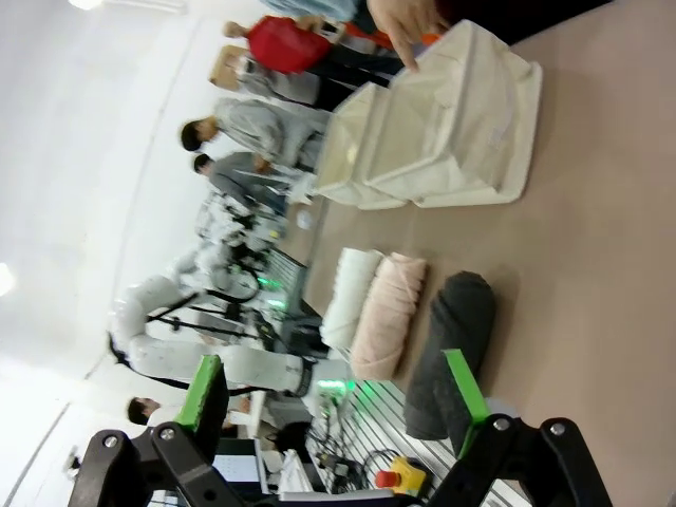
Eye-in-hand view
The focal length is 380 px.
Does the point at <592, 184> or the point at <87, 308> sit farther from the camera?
Between the point at <592, 184> and the point at <87, 308>, the one lying at greater depth is the point at <87, 308>.

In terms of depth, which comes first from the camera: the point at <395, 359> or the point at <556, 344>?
Between the point at <556, 344> and the point at <395, 359>, the nearer to the camera turns out to be the point at <556, 344>.

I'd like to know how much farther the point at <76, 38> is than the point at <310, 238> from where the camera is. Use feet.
The point at <76, 38> is more remote from the camera than the point at <310, 238> by 5.7 feet.

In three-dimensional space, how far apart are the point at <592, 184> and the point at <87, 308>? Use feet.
The distance separating the point at <592, 184> and the point at <87, 308> is roughly 19.1 feet.

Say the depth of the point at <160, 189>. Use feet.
Looking through the camera, the point at <160, 189> is about 15.9 feet away.

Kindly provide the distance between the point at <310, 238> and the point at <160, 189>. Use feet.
In the real scene, the point at <310, 238> and the point at <160, 189> are separated by 12.2 feet, point to point.

